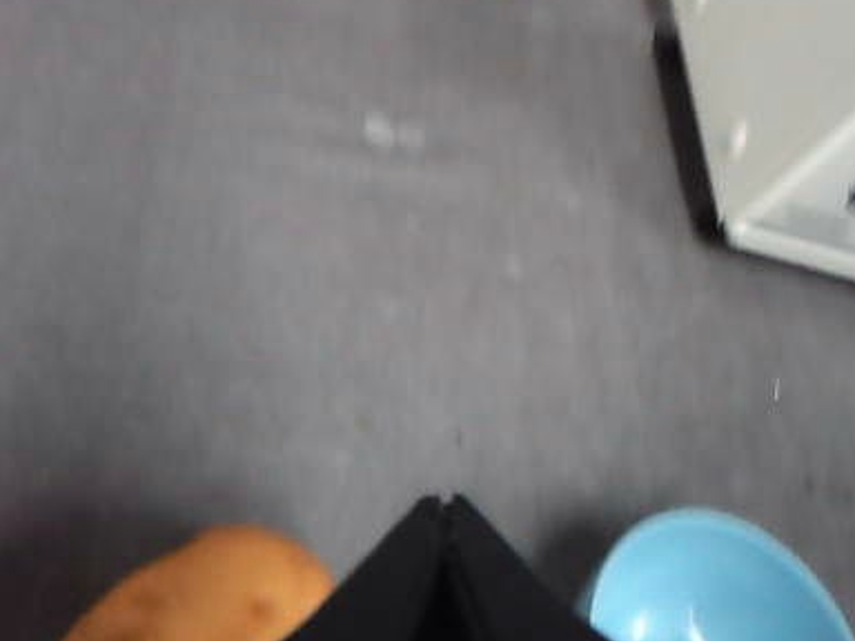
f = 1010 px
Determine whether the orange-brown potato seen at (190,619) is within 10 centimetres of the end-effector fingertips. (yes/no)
No.
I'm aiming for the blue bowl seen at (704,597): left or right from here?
Right, that's it.
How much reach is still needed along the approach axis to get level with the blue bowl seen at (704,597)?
About 24.7 centimetres, forward only.
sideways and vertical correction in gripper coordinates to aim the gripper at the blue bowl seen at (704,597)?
It's 10.7 centimetres to the right and 18.0 centimetres down in the gripper's frame.
